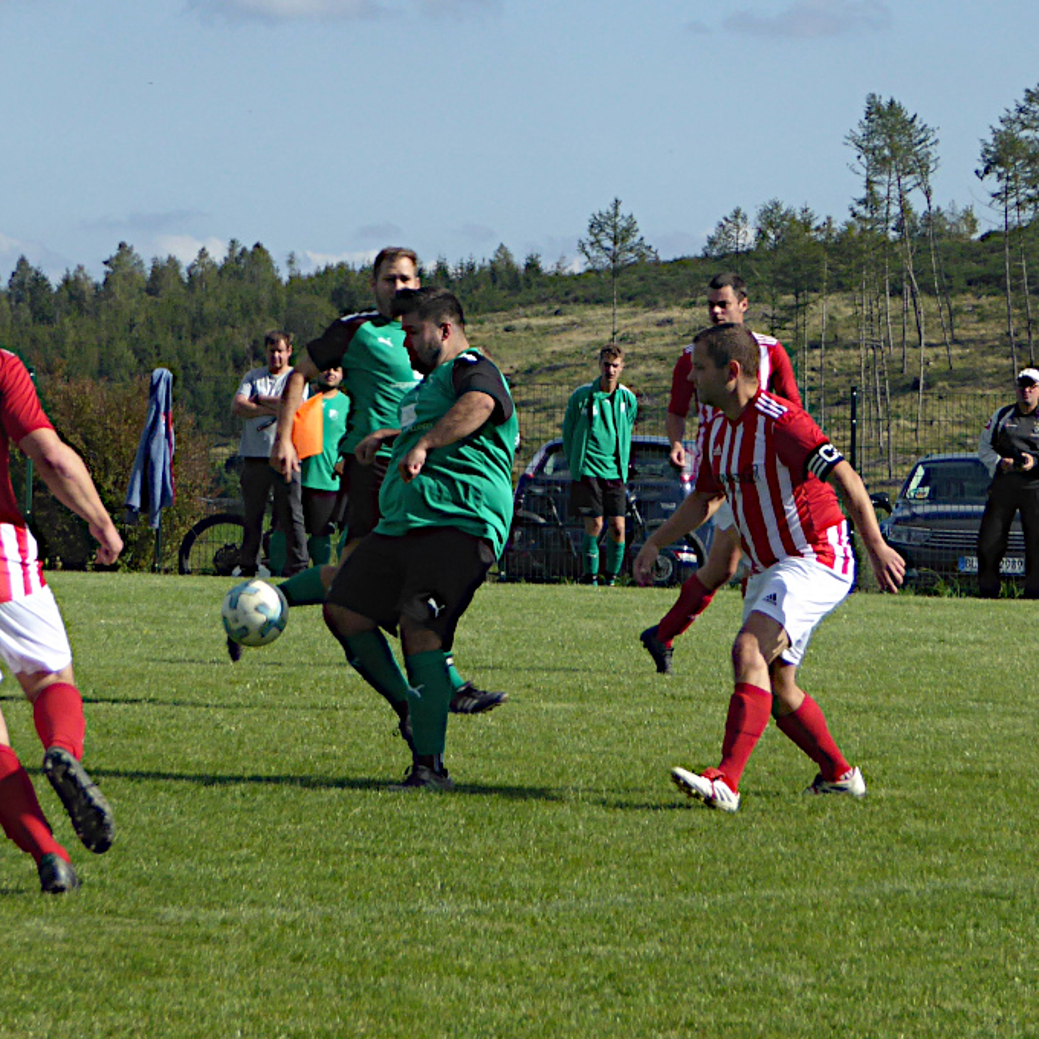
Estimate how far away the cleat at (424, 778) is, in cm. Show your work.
Opposite edges: (399, 782), (454, 789)
Real size ~ 18.3 cm
Size in the image = sqrt((454 - 399)**2 + (789 - 782)**2) = 55 px
Focal length ~ 4240 px
Depth = focal length * real size / size in the image = 4240 * 18.3 / 55 = 1410.8 cm
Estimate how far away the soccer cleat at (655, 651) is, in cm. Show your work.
Opposite edges: (648, 627), (671, 673)
Real size ~ 23.4 cm
Size in the image = sqrt((671 - 648)**2 + (673 - 627)**2) = 51 px
Depth = focal length * real size / size in the image = 4240 * 23.4 / 51 = 1945.4 cm
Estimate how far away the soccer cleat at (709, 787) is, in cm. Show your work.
Opposite edges: (671, 770), (739, 799)
Real size ~ 23.8 cm
Size in the image = sqrt((739 - 671)**2 + (799 - 770)**2) = 74 px
Depth = focal length * real size / size in the image = 4240 * 23.8 / 74 = 1363.7 cm
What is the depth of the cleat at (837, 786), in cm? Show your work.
Opposite edges: (805, 788), (867, 793)
Real size ~ 20.7 cm
Size in the image = sqrt((867 - 805)**2 + (793 - 788)**2) = 62 px
Depth = focal length * real size / size in the image = 4240 * 20.7 / 62 = 1415.6 cm
